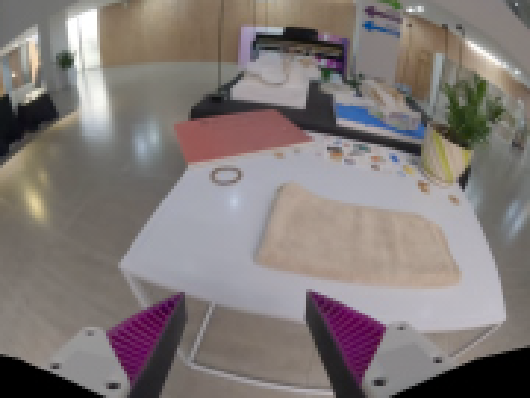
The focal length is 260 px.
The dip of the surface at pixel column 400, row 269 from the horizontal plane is 2°.
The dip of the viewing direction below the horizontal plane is 41°.
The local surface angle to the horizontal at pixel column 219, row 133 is 1°.
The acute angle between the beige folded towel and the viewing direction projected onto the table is 82°.
